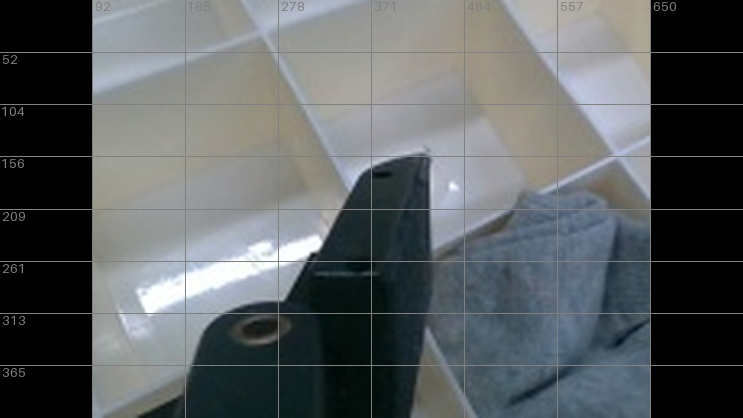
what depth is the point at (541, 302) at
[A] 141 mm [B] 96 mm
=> A
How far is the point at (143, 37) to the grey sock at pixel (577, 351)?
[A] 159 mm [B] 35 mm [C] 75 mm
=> A
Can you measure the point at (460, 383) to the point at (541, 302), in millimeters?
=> 23 mm
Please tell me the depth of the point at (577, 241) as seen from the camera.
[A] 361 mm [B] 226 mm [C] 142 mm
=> C
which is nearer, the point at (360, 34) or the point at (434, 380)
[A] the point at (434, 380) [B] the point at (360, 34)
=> A
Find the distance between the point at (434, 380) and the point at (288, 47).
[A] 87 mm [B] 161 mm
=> A
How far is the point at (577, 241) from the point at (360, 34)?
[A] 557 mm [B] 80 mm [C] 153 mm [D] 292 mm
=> B
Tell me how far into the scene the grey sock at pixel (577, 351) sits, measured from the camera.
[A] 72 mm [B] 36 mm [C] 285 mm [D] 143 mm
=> D
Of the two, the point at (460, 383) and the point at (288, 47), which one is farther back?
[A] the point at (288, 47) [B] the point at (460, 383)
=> A
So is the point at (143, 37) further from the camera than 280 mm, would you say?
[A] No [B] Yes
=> A
